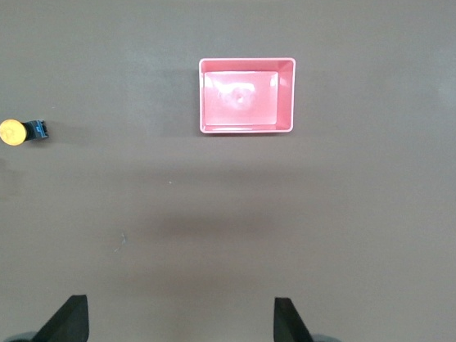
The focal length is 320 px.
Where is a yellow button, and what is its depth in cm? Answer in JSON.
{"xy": [12, 132], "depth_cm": 47.2}
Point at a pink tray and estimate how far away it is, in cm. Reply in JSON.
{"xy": [246, 92], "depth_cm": 54.2}
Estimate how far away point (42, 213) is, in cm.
58.0
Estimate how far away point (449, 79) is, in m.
0.549
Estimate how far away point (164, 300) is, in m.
0.626
